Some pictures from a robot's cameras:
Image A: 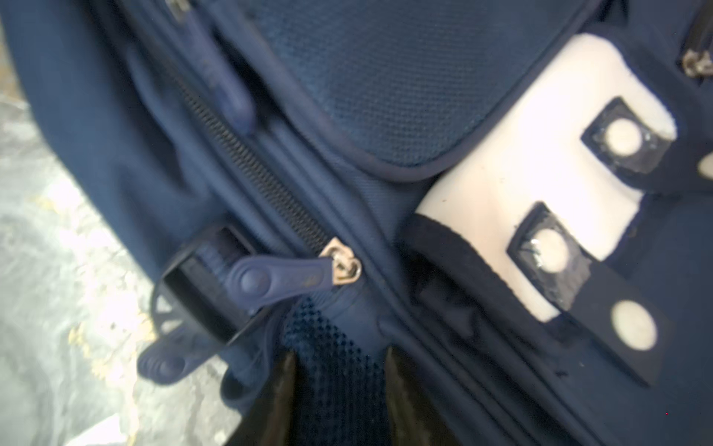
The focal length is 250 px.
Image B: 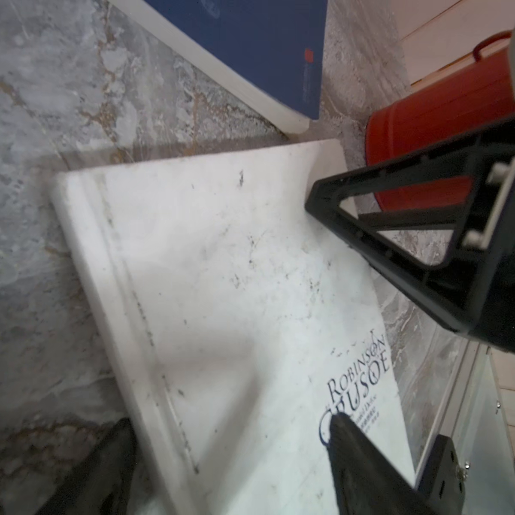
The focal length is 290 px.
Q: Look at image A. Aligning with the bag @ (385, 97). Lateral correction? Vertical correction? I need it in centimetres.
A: right by 1.4, then up by 8.4
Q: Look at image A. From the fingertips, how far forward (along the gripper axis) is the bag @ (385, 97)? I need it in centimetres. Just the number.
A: 1.7
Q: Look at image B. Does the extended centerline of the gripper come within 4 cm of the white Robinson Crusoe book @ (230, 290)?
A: yes
